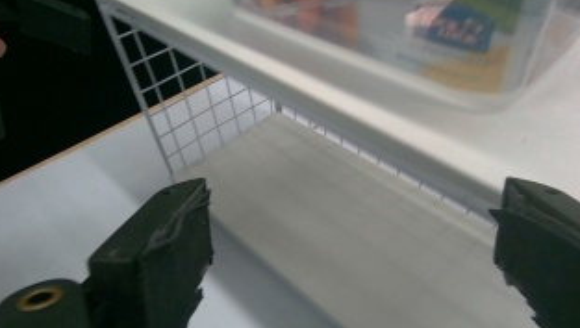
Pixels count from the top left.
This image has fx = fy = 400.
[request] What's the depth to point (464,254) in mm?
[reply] ~319 mm.
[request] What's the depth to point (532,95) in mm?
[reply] ~169 mm.
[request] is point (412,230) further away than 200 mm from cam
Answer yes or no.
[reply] Yes.
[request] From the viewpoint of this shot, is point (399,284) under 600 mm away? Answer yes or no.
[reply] Yes.
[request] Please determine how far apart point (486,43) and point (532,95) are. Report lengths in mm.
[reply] ~48 mm.
